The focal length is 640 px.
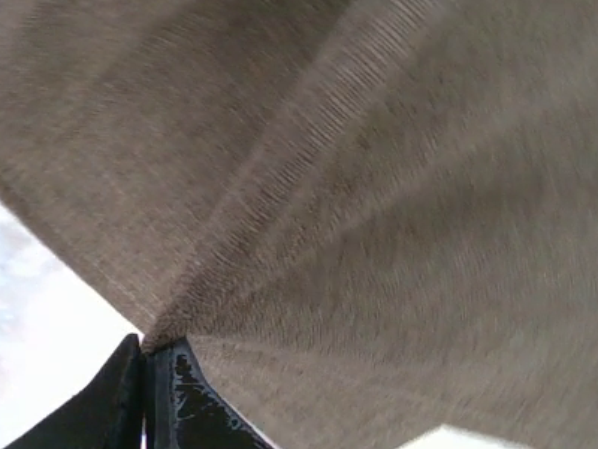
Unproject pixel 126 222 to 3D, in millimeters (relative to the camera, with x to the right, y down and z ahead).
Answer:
(-54, -1, 194)

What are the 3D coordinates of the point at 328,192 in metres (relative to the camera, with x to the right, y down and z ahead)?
(0.007, -0.009, 0.178)

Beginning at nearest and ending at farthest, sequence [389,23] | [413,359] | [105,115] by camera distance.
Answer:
[389,23] < [105,115] < [413,359]

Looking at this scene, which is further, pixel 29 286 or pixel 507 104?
pixel 29 286

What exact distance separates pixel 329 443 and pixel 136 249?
0.106 m

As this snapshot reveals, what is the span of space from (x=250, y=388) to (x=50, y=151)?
101mm

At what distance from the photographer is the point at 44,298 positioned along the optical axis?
22.8 centimetres

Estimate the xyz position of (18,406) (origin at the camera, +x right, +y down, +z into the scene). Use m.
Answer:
(-0.115, 0.075, 0.248)

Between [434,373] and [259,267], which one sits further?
[434,373]

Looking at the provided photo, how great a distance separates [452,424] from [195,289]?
122mm

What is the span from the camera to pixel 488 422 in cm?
24.1

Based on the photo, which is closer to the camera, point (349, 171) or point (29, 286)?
point (349, 171)

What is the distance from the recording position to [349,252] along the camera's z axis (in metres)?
0.190

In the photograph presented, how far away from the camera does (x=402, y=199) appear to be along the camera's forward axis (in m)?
0.188

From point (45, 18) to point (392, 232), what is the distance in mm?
115

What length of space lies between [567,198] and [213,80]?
0.353ft

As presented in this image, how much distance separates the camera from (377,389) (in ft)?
0.727

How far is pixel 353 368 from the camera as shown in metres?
0.204

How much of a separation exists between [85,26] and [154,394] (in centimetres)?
11.7

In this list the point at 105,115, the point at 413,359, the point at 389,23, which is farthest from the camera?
the point at 413,359

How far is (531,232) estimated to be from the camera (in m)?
0.201

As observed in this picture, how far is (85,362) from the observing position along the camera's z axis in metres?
0.240

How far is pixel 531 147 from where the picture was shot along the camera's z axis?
0.629 feet
